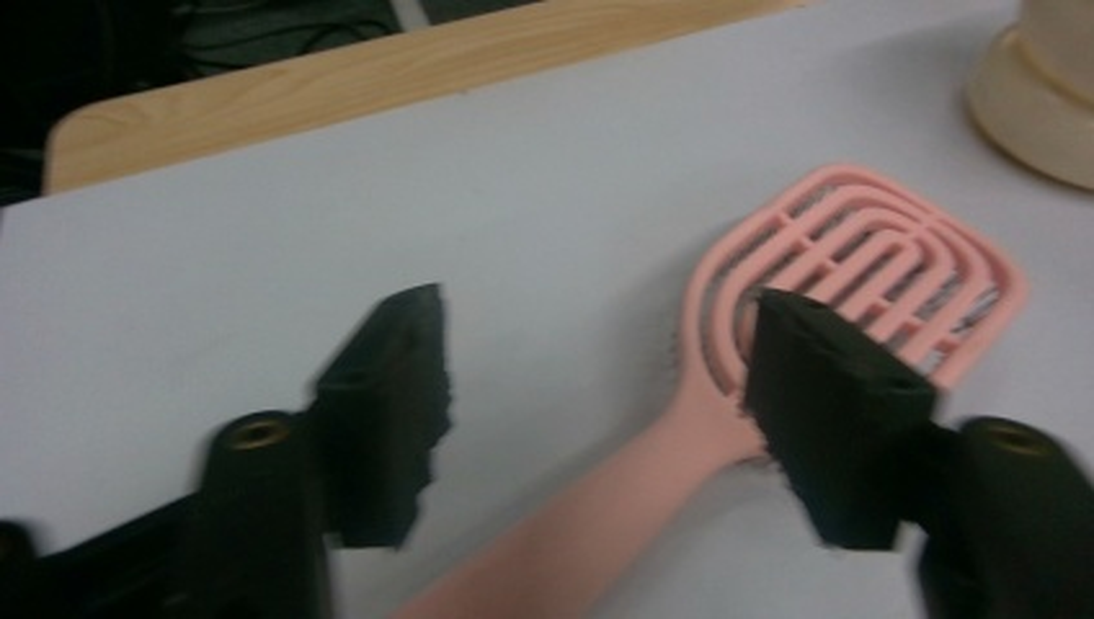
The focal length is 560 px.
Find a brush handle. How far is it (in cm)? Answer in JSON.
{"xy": [540, 573], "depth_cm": 12.6}
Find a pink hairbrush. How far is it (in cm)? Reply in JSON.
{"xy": [850, 243], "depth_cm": 17.5}
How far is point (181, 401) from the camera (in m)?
0.179
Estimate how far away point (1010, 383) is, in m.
0.182
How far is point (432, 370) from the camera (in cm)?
9.4
